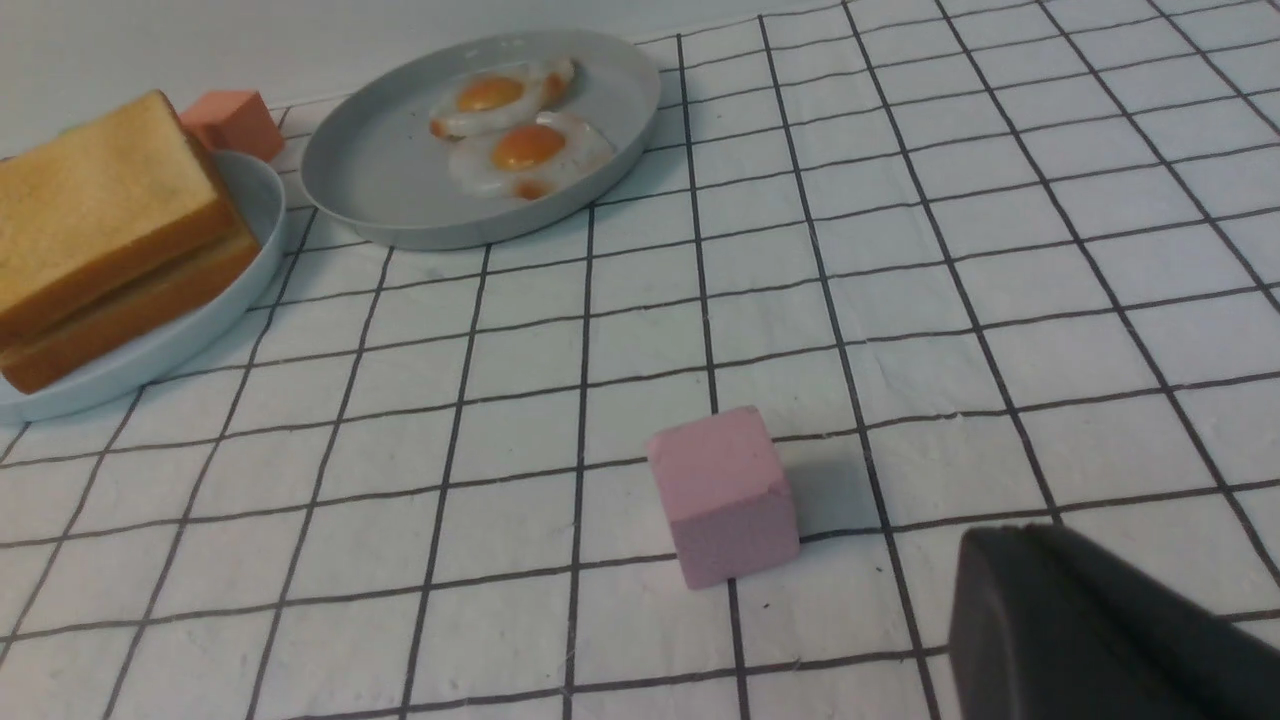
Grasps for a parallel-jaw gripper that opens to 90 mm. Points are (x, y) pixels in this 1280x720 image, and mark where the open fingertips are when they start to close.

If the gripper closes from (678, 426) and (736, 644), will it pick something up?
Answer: Yes

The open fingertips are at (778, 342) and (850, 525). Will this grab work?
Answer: No

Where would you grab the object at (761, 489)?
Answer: [[635, 544], [818, 490]]

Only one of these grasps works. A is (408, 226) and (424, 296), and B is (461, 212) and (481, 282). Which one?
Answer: B

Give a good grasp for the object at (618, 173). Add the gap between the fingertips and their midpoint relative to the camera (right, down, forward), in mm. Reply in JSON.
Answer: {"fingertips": [[542, 191], [573, 252]], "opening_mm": 54, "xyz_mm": [-46, -70, 408]}

